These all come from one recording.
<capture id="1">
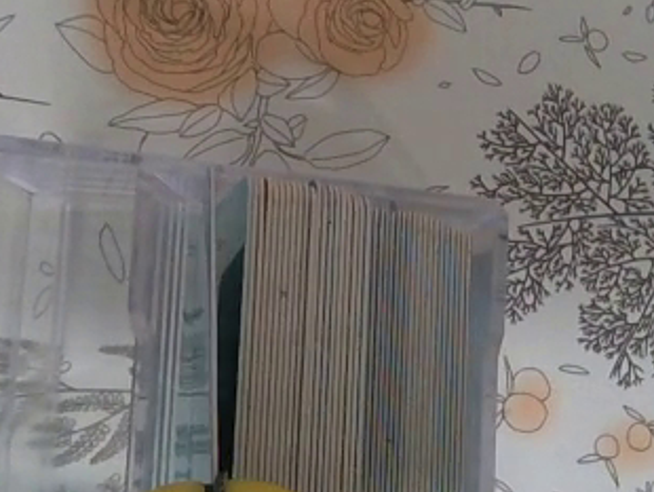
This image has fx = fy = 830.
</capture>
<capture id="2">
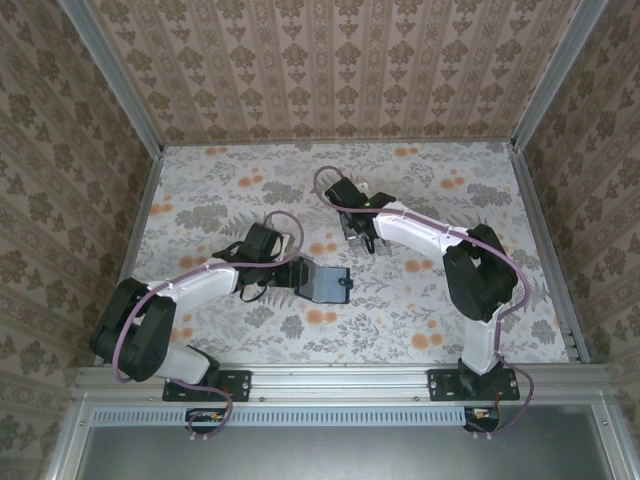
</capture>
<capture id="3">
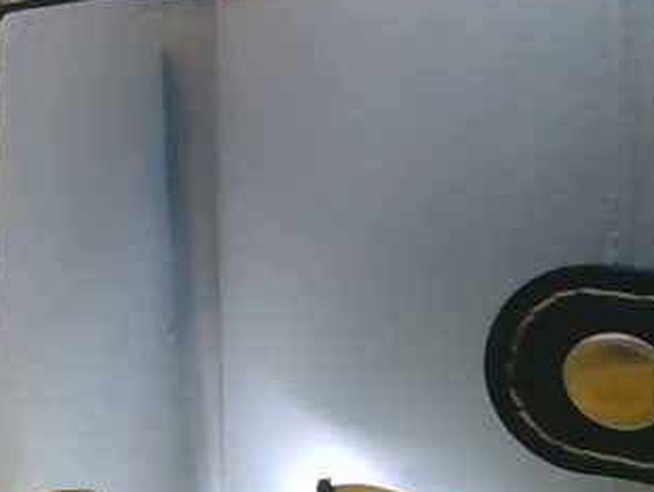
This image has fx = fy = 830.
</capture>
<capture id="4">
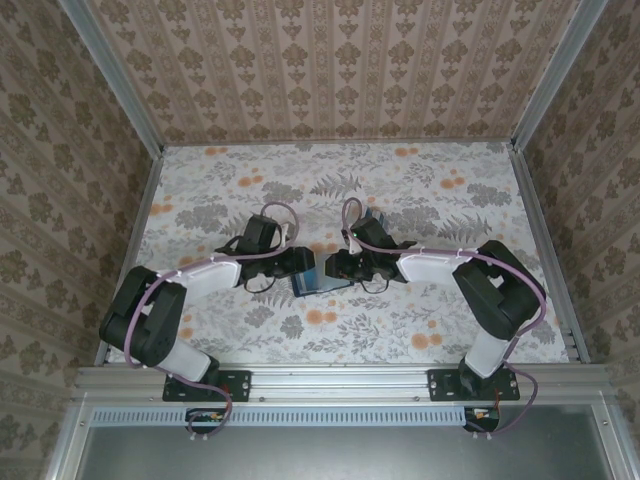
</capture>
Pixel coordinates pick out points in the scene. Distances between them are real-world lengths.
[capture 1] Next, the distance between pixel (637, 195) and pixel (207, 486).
16.0 cm
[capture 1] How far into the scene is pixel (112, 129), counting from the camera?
Roughly 17.6 cm from the viewpoint.
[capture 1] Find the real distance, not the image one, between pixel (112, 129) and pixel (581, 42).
~11.9 cm
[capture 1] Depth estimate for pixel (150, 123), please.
It's 17.8 cm away.
